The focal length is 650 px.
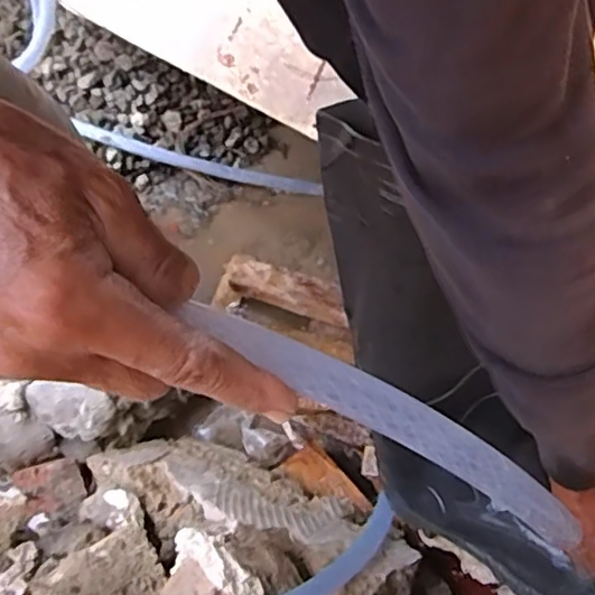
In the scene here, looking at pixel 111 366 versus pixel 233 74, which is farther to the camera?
pixel 233 74

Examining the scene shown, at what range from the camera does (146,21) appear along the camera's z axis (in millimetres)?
862

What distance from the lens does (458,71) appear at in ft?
0.678

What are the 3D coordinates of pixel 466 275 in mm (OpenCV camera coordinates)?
(80, -11, 300)

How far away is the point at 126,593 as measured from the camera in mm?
546

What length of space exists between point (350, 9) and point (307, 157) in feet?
2.708

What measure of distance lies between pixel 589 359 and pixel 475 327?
0.059m

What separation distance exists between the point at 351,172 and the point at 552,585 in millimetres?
331

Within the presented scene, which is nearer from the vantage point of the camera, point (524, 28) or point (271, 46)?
point (524, 28)

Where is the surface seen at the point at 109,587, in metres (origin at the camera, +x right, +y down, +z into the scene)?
(-0.155, 0.241, 0.551)

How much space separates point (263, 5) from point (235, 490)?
1.835 feet

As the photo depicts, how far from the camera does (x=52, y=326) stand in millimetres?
194

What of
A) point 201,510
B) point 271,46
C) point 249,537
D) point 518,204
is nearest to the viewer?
point 518,204

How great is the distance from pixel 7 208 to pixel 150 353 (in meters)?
0.060

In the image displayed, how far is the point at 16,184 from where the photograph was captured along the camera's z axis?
0.199 m

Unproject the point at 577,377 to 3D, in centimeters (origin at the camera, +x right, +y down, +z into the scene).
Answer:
(14.4, 4.1, 32.4)

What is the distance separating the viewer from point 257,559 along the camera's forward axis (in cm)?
52.8

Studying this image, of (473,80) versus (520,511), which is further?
(520,511)

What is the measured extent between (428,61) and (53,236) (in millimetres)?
128

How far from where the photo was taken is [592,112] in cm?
24.4

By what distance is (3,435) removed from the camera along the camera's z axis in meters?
0.719

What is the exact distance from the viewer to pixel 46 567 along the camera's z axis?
1.928 ft

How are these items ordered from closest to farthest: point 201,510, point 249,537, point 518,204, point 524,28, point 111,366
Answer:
point 524,28 < point 111,366 < point 518,204 < point 249,537 < point 201,510
